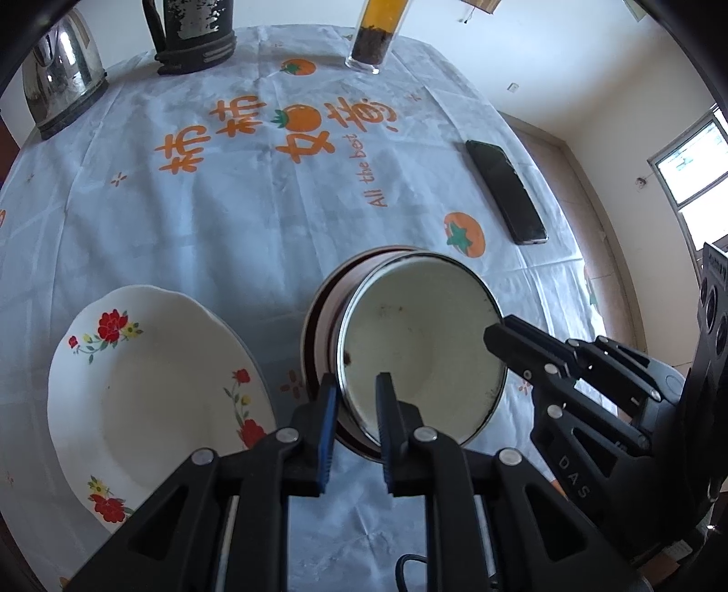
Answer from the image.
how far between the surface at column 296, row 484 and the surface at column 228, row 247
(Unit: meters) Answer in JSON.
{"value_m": 0.187}
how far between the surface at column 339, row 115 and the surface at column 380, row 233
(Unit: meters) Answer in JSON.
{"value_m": 0.170}
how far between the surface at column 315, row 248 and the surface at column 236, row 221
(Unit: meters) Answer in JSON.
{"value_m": 0.071}
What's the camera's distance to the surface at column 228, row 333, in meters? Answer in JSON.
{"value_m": 0.143}
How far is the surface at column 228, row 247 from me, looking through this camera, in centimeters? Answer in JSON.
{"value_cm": 19.9}
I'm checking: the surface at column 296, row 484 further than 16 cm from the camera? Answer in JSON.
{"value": false}
